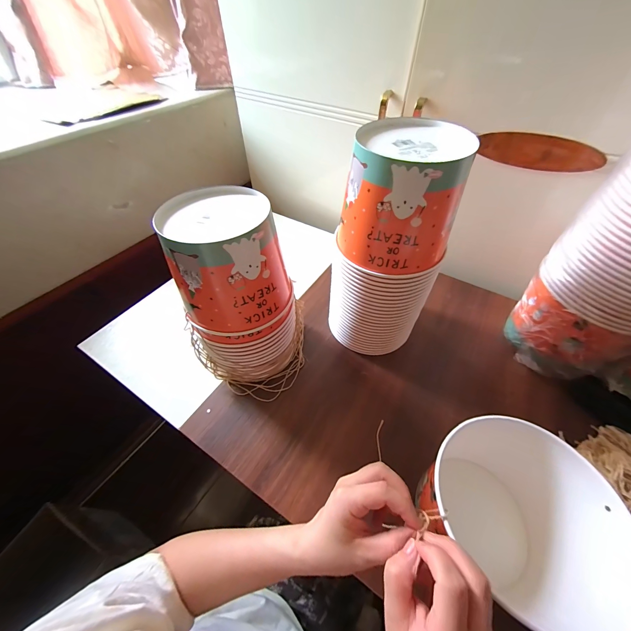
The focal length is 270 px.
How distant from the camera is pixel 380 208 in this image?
11.70 inches

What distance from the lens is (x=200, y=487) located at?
118.8cm

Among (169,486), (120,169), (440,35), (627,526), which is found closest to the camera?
(627,526)

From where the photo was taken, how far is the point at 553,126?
1.643ft

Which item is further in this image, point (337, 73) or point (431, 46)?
point (337, 73)

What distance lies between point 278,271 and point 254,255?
5.3 centimetres

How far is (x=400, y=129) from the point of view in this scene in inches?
13.01

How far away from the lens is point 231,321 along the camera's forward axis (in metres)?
0.35

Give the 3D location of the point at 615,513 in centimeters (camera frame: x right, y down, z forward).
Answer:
(27.5, 18.1, 24.6)

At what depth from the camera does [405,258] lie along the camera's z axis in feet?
1.09

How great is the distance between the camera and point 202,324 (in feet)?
1.20

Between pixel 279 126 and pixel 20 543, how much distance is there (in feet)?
4.34

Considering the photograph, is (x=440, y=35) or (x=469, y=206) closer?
(x=440, y=35)

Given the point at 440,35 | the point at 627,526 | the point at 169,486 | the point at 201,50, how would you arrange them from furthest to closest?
the point at 169,486, the point at 201,50, the point at 440,35, the point at 627,526

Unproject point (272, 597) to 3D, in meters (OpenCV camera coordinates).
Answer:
(-0.067, 0.436, 0.415)

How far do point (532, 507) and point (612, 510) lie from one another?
8.9 cm

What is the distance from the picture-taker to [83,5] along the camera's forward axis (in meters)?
0.94

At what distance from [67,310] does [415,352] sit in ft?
2.75

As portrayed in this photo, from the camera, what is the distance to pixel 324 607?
43.4cm

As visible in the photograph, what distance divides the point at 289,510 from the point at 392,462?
0.507 ft

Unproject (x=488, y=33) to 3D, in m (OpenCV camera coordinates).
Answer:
(0.310, -0.506, 0.481)

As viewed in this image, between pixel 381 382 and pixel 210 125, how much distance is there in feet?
3.11
